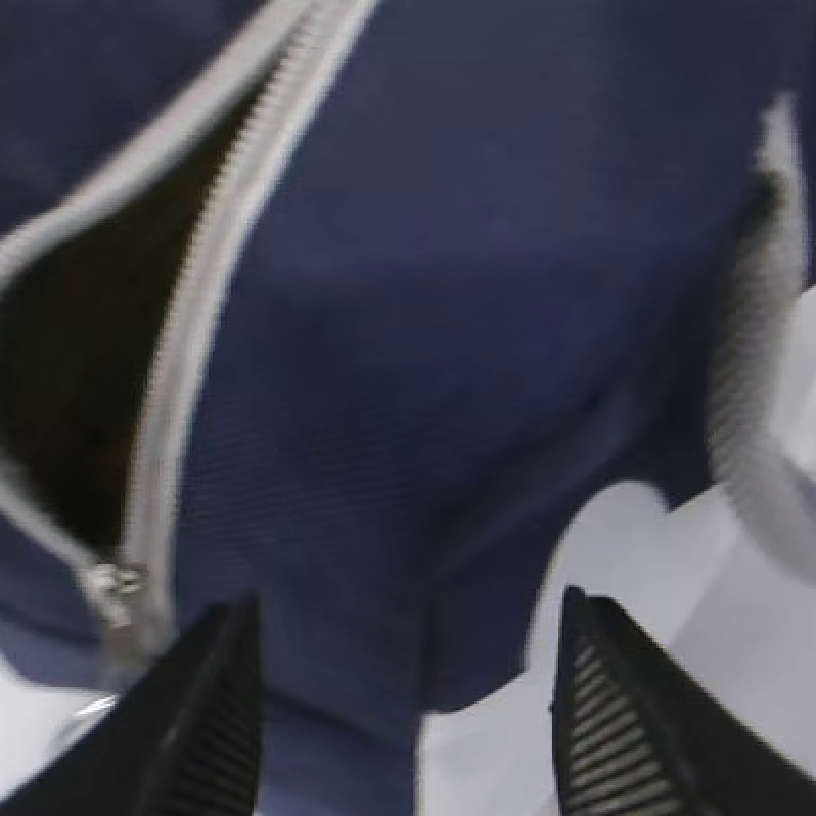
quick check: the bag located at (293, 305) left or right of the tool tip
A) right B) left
B)
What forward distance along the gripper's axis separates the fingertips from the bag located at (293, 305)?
0.018 m
